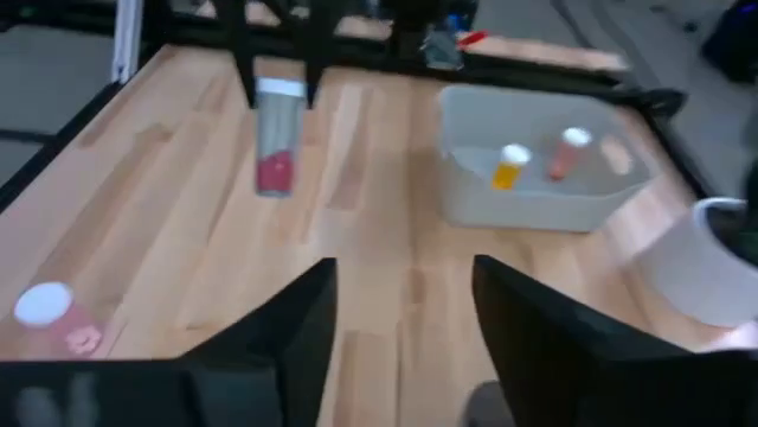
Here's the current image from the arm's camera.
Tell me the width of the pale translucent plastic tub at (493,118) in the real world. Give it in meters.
Around 0.201 m, I'd say.
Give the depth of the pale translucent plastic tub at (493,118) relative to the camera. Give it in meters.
Estimated at 0.446 m.
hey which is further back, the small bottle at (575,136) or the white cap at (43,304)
The small bottle, it's more distant.
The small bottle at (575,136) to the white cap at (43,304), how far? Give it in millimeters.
Roughly 471 mm in a straight line.
